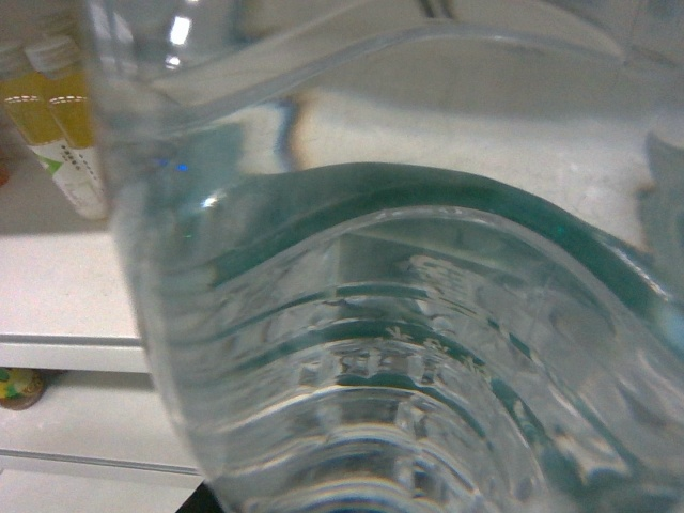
### Can you tell how far the white shelf seen at (53, 290) is from the camera (meters)?
0.389

### Find the distance between pixel (88, 304) and the camera. (Unit: meters)
0.368

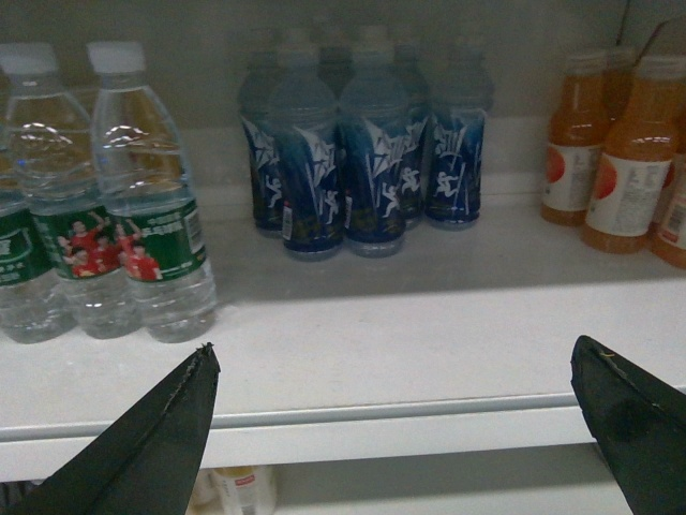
### Can you tell how far pixel (71, 203) is from the camera (meters)?
0.307

### Find the distance between the white shelf seen at (429, 334) and the camera. (Unit: meters)
0.358

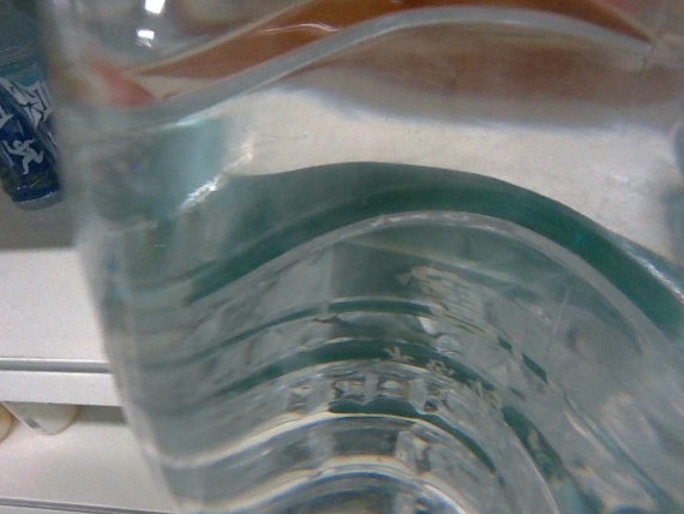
### Can you tell how far pixel (19, 321) is from the camera (meters)?
0.377

### Find the distance between pixel (40, 156) and the camera. (Unit: meters)
0.474

